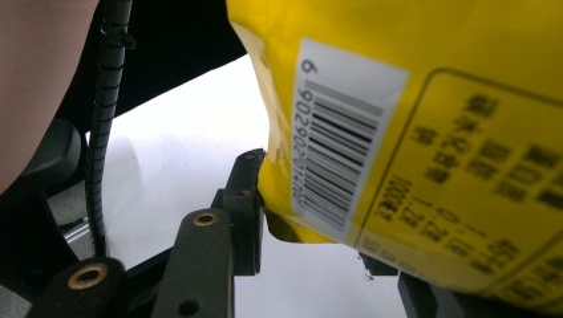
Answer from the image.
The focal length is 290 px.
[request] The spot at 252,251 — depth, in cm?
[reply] 8.4 centimeters.
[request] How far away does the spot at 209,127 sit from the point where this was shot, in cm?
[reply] 31.8 centimeters.
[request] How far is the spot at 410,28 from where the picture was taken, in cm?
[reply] 3.7 centimeters.
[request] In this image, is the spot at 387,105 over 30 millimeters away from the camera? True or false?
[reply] True.
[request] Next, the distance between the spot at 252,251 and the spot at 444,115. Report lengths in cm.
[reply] 6.4 centimeters.
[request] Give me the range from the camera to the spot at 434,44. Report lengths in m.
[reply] 0.036 meters.
